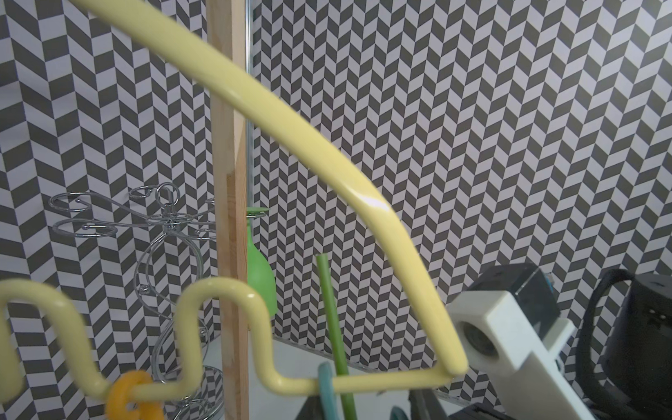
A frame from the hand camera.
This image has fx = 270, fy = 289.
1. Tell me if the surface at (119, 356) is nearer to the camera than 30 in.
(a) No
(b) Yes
(b) Yes
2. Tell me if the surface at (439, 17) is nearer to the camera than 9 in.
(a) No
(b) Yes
(a) No
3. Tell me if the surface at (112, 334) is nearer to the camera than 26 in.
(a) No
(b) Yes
(b) Yes
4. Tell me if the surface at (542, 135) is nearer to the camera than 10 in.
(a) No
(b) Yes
(a) No
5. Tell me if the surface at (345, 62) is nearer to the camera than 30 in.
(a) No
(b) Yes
(b) Yes
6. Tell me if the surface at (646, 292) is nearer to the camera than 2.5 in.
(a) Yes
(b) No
(b) No
